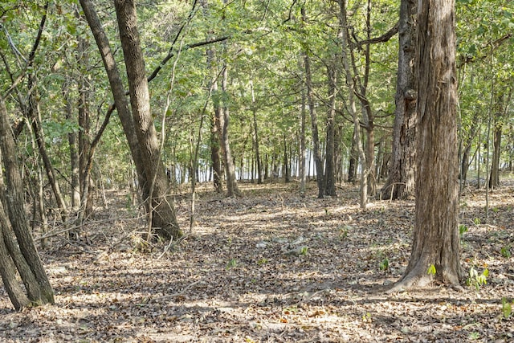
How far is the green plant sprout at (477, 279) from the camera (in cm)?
484.4
